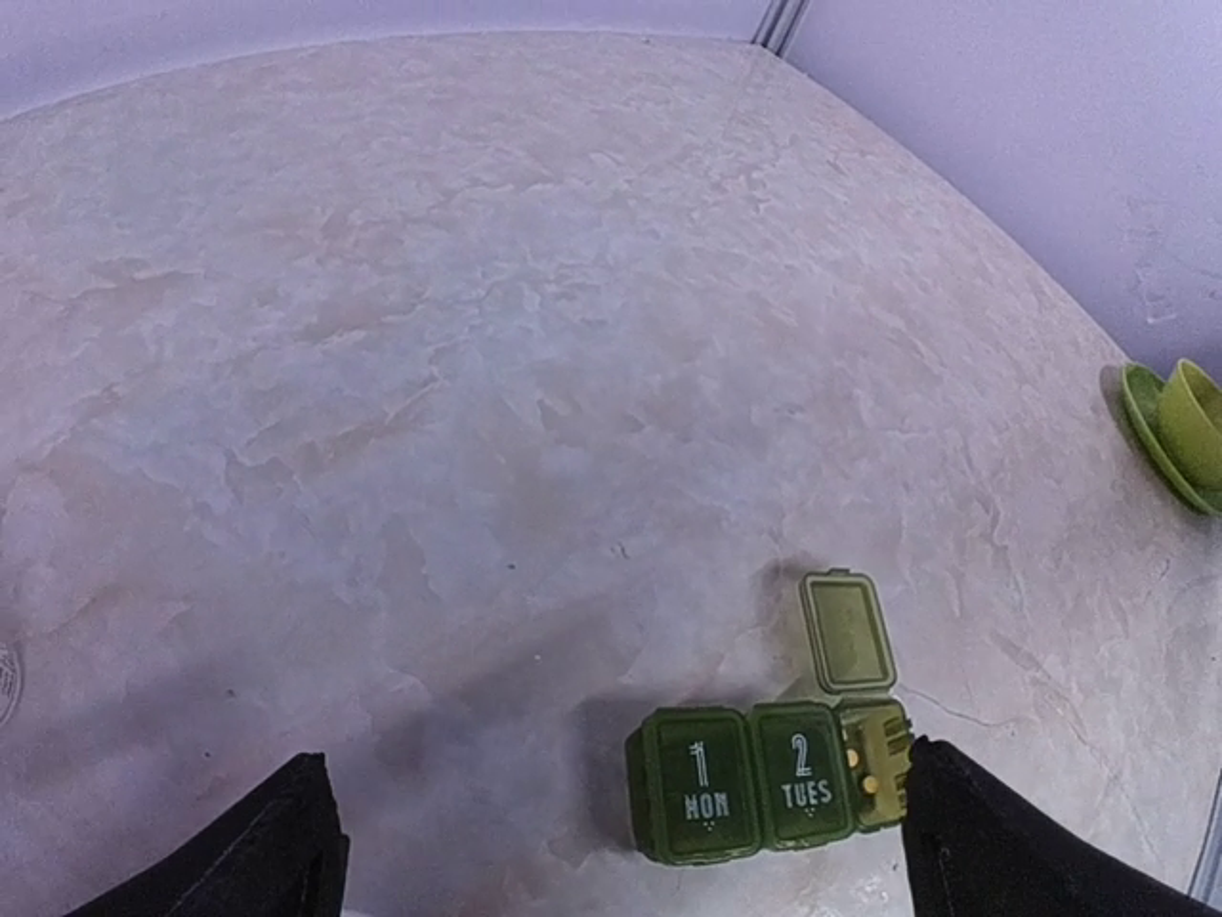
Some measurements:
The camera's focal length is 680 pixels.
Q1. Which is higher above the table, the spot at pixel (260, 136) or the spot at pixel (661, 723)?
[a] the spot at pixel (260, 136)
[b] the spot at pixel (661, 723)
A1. [b] the spot at pixel (661, 723)

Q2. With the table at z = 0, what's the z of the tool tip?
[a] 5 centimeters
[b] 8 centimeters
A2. [b] 8 centimeters

